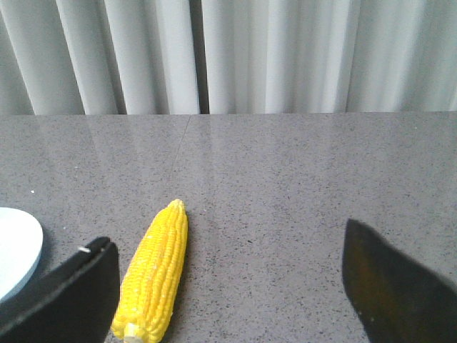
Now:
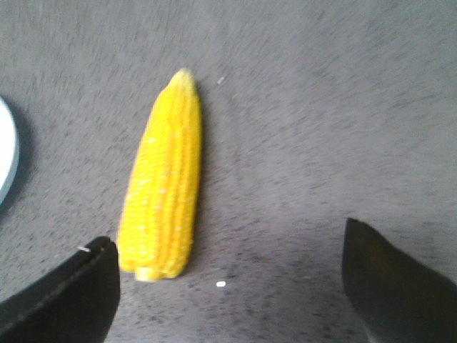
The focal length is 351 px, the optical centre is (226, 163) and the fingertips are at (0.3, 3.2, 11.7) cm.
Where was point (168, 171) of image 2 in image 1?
[160, 255]
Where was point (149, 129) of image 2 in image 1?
[150, 230]
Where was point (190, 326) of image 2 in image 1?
out of view
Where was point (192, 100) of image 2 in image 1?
[183, 216]
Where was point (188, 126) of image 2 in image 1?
[178, 230]
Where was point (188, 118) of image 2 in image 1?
[179, 226]
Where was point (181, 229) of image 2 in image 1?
[165, 297]
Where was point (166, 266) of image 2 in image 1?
[150, 323]
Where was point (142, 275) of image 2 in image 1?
[130, 331]
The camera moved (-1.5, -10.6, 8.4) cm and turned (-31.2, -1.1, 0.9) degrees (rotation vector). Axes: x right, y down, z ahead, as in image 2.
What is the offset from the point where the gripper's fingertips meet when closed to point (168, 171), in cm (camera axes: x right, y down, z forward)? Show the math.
Same point in image 1: (160, 255)
Lens distortion: small
Corrected for the turn = (160, 255) rotated by (31.2, 1.1, -0.9) degrees = (167, 60)
Disparity in y = 60 - 171 = -111 px
Pixels from centre = 60 - 163 = -103 px
Depth = (focal length · move down - pixels from centre · move ahead) / disparity = (351 · (-10.6) - (-103) · 8.4) / (-111) = (-3720.6 - (-865.2)) / (-111) = -2855.4 / (-111) = 25.7 cm
Right of the camera = (x - centre x) · depth / focal length = (168 - 226) · 25.7 / 351 = -4.2 cm
Down from the camera = (y - centre y) · depth / focal length = (171 - 163) · 25.7 / 351 = 0.6 cm
Offset = (right, down, depth) - fingertips = (-4.2, 0.6, 25.7) - (0.3, 3.2, 11.7) = (-4.5, -2.6, 14.0) cm
If I closed now, would that point be between the fingertips? no
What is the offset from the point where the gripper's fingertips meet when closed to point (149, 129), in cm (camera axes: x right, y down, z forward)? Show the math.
Same point in image 1: (150, 230)
Lens distortion: small
Corrected for the turn = (150, 230) rotated by (31.2, 1.1, -0.9) degrees = (153, 34)
Disparity in y = 34 - 129 = -95 px
Pixels from centre = 34 - 163 = -129 px
Depth = (focal length · move down - pixels from centre · move ahead) / disparity = (351 · (-10.6) - (-129) · 8.4) / (-95) = (-3720.6 - (-1083.6)) / (-95) = -2637 / (-95) = 27.8 cm
Right of the camera = (x - centre x) · depth / focal length = (149 - 226) · 27.8 / 351 = -6.1 cm
Down from the camera = (y - centre y) · depth / focal length = (129 - 163) · 27.8 / 351 = -2.7 cm
Offset = (right, down, depth) - fingertips = (-6.1, -2.7, 27.8) - (0.3, 3.2, 11.7) = (-6.4, -5.9, 16.1) cm
If I closed now, would that point be between the fingertips? no
